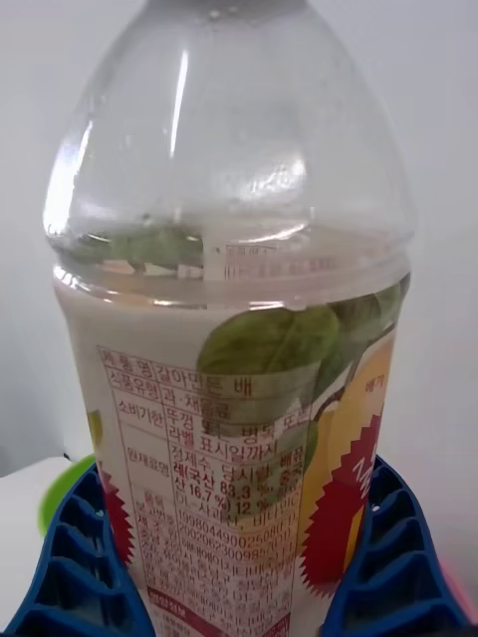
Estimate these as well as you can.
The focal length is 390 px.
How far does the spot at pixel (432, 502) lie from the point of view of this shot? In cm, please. 34.5 centimeters
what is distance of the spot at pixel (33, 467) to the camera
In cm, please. 76.6 centimeters
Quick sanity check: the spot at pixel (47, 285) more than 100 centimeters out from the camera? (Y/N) N
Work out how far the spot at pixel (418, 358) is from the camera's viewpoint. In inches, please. 13.1 inches
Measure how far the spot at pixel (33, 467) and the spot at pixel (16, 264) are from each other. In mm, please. 400 millimeters
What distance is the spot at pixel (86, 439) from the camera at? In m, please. 0.736 meters
